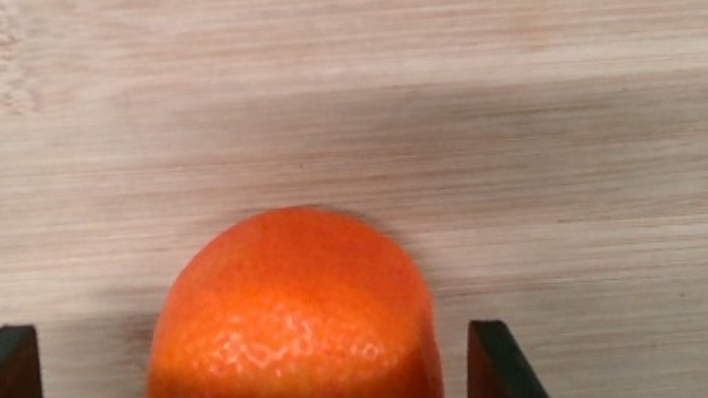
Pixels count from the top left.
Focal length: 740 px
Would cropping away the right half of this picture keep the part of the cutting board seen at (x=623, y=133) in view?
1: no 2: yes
1
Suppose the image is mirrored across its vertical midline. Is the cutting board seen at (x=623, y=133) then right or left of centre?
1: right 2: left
2
